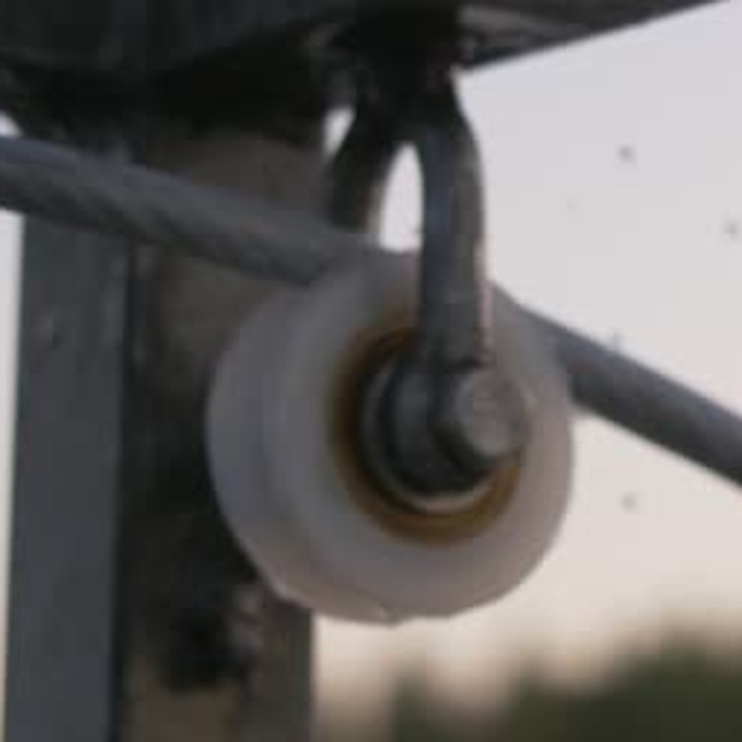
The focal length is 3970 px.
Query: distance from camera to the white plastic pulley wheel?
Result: 64.7cm
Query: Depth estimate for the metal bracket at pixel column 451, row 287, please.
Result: 64.2cm
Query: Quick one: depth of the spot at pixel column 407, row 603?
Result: 65.0cm
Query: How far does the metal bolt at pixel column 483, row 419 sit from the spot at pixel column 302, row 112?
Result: 10.7cm
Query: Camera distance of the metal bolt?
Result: 64.1cm
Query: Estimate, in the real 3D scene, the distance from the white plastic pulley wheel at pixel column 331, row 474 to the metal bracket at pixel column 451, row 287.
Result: 3.7cm
